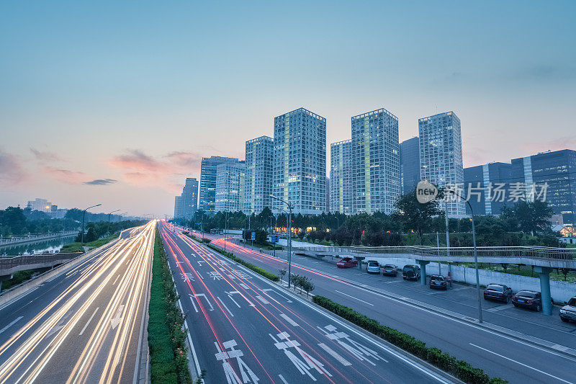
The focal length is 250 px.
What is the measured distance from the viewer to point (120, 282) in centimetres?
3169

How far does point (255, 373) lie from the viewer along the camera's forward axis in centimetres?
1242

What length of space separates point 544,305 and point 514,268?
23600 mm

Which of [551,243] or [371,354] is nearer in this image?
[371,354]

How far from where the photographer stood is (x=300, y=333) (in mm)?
17406

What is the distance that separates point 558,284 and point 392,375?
25.1 metres

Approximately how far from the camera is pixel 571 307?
2045 centimetres

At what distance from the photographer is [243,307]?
22.7 metres

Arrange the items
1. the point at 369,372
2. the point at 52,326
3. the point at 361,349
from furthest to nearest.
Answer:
the point at 52,326, the point at 361,349, the point at 369,372

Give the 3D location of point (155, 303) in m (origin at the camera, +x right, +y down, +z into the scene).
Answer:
(-11.43, 9.66, 21.66)

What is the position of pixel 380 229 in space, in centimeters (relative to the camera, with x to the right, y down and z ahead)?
(2761, 1117, 7469)

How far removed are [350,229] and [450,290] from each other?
154 feet

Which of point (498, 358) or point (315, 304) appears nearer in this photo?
point (498, 358)

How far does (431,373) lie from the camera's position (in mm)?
12586

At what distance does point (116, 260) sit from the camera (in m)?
49.1

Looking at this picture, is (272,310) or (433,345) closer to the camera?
(433,345)

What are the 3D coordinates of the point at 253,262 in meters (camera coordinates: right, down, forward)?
(-6.94, 14.02, 49.75)

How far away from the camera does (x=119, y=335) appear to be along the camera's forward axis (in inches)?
664

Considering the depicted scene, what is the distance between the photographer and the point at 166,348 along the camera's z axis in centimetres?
1355

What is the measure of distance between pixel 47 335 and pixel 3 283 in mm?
26039

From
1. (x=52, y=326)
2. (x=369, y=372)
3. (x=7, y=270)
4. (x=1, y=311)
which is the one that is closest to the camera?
(x=369, y=372)

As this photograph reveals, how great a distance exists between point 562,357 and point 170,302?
25340mm

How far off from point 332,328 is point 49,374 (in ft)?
52.8
